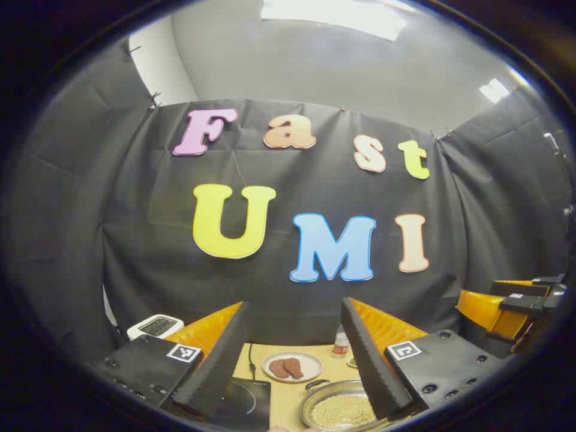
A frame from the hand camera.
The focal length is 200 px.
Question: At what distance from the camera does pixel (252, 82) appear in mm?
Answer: The distance from the camera to pixel (252, 82) comes out to 1683 millimetres.

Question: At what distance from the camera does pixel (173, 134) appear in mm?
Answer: The distance from the camera to pixel (173, 134) comes out to 821 millimetres.

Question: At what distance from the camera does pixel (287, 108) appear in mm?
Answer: The distance from the camera to pixel (287, 108) comes out to 920 millimetres.

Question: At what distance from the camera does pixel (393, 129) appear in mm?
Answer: The distance from the camera to pixel (393, 129) comes out to 928 millimetres.

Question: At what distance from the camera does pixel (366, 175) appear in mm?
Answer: The distance from the camera to pixel (366, 175) comes out to 830 millimetres.

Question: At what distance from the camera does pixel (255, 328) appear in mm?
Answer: The distance from the camera to pixel (255, 328) comes out to 690 millimetres.

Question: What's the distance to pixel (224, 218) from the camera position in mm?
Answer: The depth at pixel (224, 218) is 762 millimetres.

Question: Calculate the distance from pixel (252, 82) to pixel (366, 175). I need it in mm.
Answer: The distance from pixel (252, 82) to pixel (366, 175) is 1927 millimetres.

